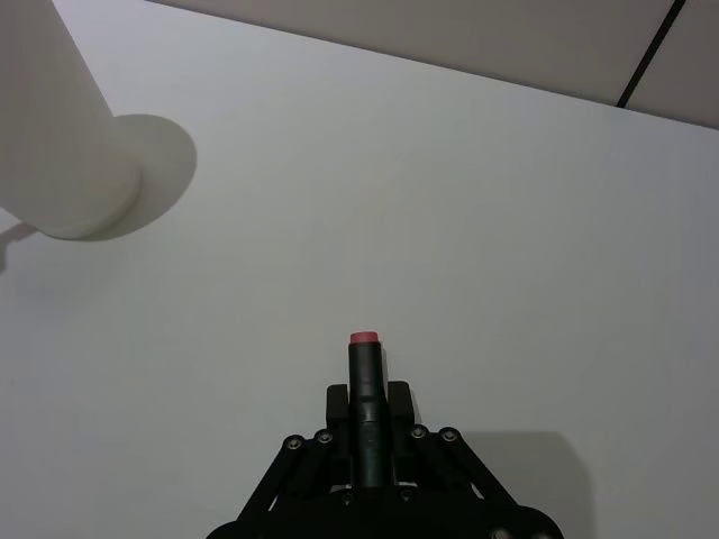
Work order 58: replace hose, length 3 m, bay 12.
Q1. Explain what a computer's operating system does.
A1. An operating system manages the computer's hardware and lets other programs run on it.

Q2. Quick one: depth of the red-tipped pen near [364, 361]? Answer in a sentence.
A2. The distance between the lens and the red-tipped pen near [364, 361] is 16.9 cm.

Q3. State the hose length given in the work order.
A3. 3 m

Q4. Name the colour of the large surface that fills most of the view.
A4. The surface is white.

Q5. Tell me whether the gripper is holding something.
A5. Yes, the gripper is holding a slim object between its jaws.

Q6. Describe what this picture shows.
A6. A black gripper holds a slim black stick-like object with a reddish tip over a white surface, with a pale, rounded object standing at the upper left.

